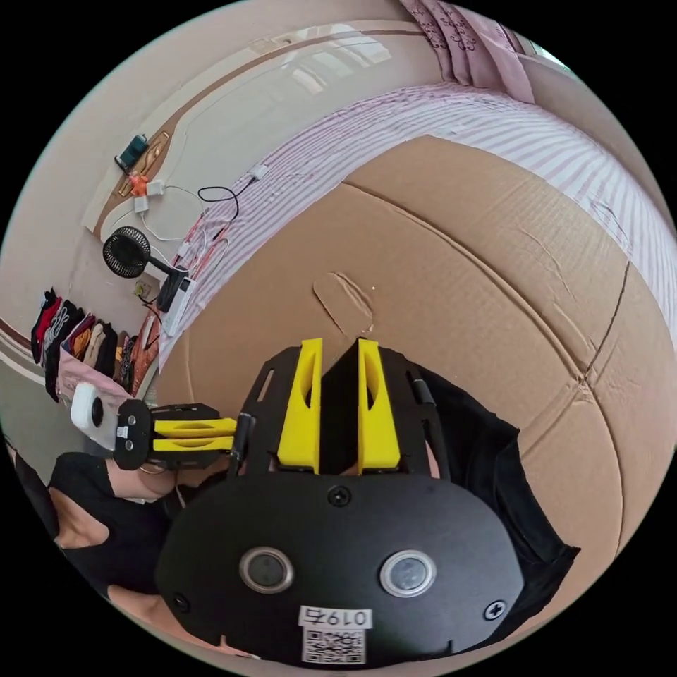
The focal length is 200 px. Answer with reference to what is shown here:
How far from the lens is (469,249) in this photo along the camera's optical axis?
0.245 meters

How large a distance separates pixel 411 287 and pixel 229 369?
37.9 centimetres

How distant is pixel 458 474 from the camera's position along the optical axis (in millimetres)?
176

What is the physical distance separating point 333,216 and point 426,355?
35.0 cm

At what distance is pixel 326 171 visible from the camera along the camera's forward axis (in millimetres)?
480

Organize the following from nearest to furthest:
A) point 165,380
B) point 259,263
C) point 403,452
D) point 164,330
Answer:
point 403,452 < point 259,263 < point 165,380 < point 164,330

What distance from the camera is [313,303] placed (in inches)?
13.16

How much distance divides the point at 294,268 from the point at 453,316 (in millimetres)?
307

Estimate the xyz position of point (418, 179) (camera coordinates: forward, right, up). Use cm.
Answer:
(31.5, 16.6, 34.6)

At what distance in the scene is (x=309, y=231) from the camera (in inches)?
15.70

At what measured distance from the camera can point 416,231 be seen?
0.290 m

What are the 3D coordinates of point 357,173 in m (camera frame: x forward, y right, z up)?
(0.399, 0.046, 0.438)

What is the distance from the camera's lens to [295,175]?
54.7cm

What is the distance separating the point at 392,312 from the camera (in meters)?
0.274

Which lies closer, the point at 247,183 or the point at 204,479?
the point at 204,479

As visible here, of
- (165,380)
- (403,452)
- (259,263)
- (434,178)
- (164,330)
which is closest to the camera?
(403,452)

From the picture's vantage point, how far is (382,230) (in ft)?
1.047

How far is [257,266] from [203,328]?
9.21 inches

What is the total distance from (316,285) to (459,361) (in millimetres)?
260

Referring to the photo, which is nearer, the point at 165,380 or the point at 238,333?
the point at 238,333

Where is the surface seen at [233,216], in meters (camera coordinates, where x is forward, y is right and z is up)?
(0.625, -0.421, 0.500)

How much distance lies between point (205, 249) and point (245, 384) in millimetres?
678
